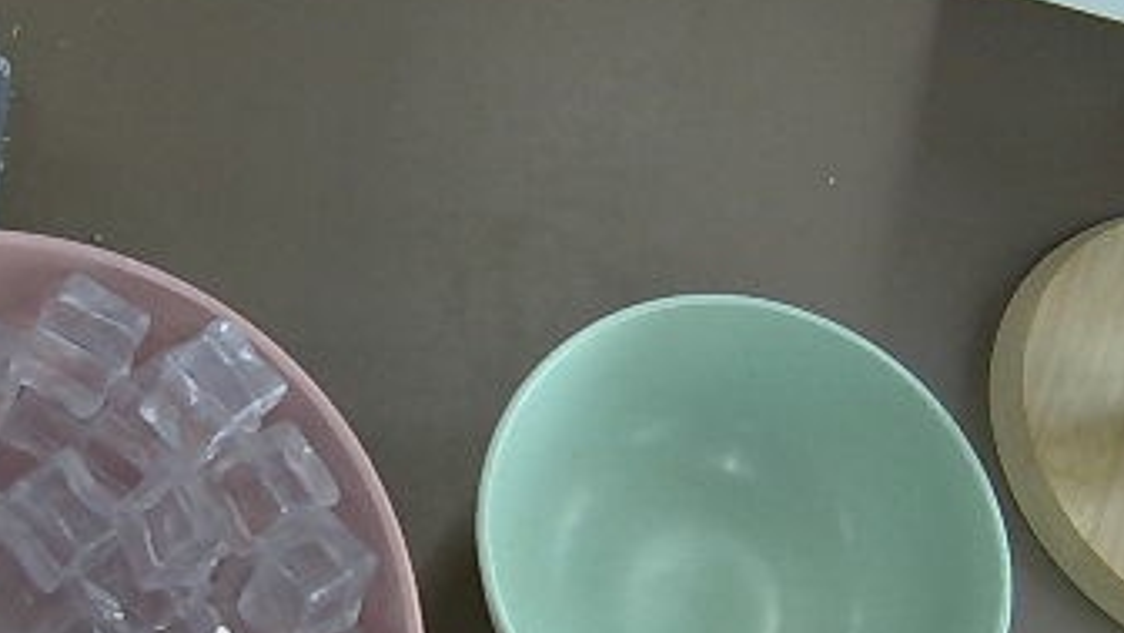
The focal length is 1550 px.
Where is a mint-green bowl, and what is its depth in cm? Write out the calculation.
Position in the image: (751, 574)
Edge pixels: (480, 555), (1008, 555)
Apparent size = 1008 - 480 = 528 px
Real size ≈ 13.4 cm
Distance = focal length × real size / apparent size = 1550 × 13.4 / 528 = 39.3 cm
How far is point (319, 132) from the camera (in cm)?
48.0
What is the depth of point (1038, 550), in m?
0.453
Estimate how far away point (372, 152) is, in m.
0.480
